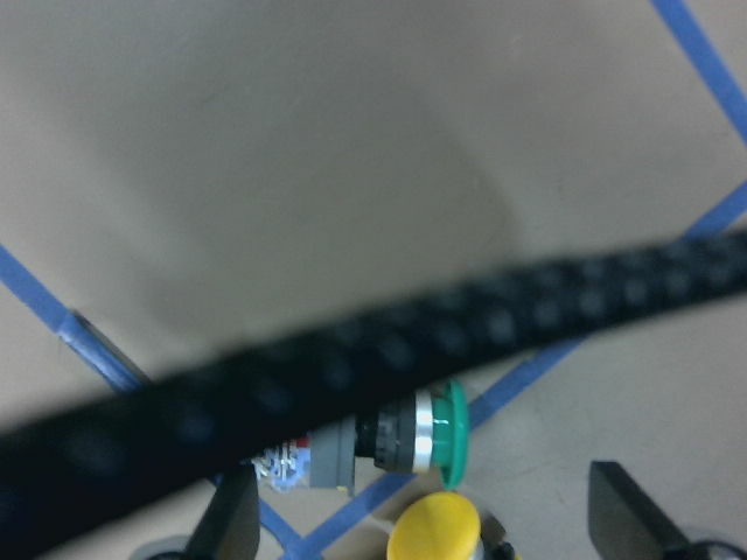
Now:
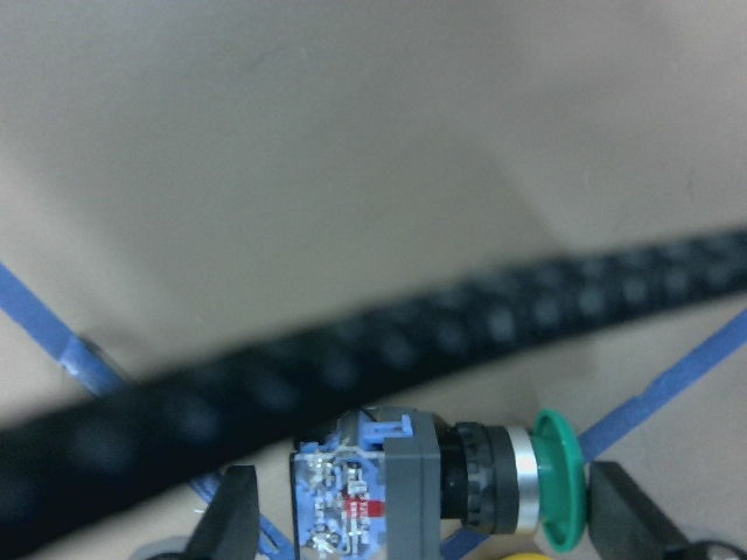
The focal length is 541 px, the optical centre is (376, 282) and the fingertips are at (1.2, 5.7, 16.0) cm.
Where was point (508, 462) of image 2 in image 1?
[410, 414]
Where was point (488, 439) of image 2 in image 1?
[398, 396]
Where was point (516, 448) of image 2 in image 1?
[418, 404]
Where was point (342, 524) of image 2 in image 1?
[276, 451]
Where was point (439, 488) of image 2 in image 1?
[354, 429]
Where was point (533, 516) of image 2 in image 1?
[426, 457]
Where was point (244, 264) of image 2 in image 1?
[205, 254]
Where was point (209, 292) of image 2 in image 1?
[178, 276]
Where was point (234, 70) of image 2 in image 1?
[193, 104]
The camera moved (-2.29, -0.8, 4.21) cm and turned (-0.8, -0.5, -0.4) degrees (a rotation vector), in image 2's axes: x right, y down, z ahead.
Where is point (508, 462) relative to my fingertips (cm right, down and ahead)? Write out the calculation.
Same point in image 1: (410, 414)
Lens distortion: small
Without the rotation = (410, 414) rotated by (0.8, 0.5, 0.4) degrees = (414, 406)
Disparity in x = 414 − 508 = -94 px
Pixels from centre = 414 − 376 = 38 px
Depth = (focal length × move right − pixels from centre × move ahead) / disparity = (541 × (-2.29) − 38 × 4.21) / (-94) = (-1238.89 − 159.98) / (-94) = -1398.87 / (-94) = 14.9 cm
Right of the camera = (x − centre x) × depth / focal length = (508 − 376) × 14.9 / 541 = 3.6 cm
Down from the camera = (y − centre y) × depth / focal length = (462 − 282) × 14.9 / 541 = 5.0 cm
Offset = (right, down, depth) − fingertips = (3.6, 5.0, 14.9) − (1.2, 5.7, 16.0) = (2.4, -0.7, -1.1) cm
Is that point where the fingertips would close? maybe
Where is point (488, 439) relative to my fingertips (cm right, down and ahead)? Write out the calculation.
Same point in image 1: (398, 396)
Lens distortion: small
Without the rotation = (398, 396) rotated by (0.8, 0.5, 0.4) degrees = (402, 388)
Disparity in x = 402 − 488 = -86 px
Pixels from centre = 402 − 376 = 26 px
Depth = (focal length × move right − pixels from centre × move ahead) / disparity = (541 × (-2.29) − 26 × 4.21) / (-86) = (-1238.89 − 109.46) / (-86) = -1348.35 / (-86) = 15.7 cm
Right of the camera = (x − centre x) × depth / focal length = (488 − 376) × 15.7 / 541 = 3.3 cm
Down from the camera = (y − centre y) × depth / focal length = (439 − 282) × 15.7 / 541 = 4.6 cm
Offset = (right, down, depth) − fingertips = (3.3, 4.6, 15.7) − (1.2, 5.7, 16.0) = (2.1, -1.1, -0.3) cm
Is that point where the fingertips would close? maybe
